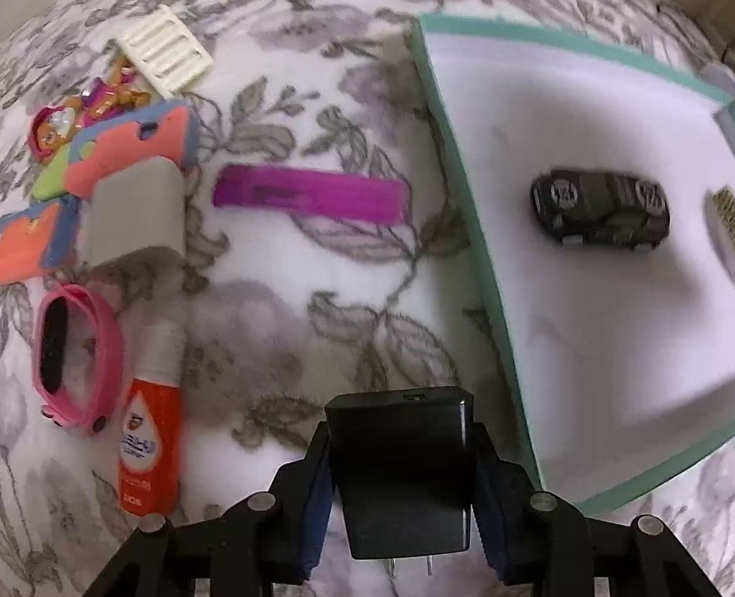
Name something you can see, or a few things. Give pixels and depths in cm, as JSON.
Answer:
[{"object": "small black toy car", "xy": [602, 212], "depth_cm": 12.8}, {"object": "grey-flowered white bedspread", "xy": [291, 310], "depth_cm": 14.1}, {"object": "black rectangular plug adapter", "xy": [404, 470], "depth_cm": 9.1}]

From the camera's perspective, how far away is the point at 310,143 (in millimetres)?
160

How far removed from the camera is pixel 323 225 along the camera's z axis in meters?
0.150

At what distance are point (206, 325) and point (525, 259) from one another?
0.134m

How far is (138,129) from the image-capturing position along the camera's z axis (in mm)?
136

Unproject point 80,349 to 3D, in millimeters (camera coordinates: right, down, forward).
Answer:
(-135, 19, 134)

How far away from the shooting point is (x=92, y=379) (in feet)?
0.429

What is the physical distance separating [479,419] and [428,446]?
1.89 inches

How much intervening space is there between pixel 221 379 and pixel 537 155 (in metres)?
0.174

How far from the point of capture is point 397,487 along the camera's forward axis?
0.090 meters

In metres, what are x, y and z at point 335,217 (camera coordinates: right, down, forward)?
(-0.013, -0.033, 0.147)

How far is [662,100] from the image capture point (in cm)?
18.3

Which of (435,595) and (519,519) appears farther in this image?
(435,595)

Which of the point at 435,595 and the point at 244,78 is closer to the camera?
the point at 435,595

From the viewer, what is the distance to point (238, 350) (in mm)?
137

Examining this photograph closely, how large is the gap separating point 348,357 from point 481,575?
0.106 m

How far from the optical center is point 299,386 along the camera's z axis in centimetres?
13.4
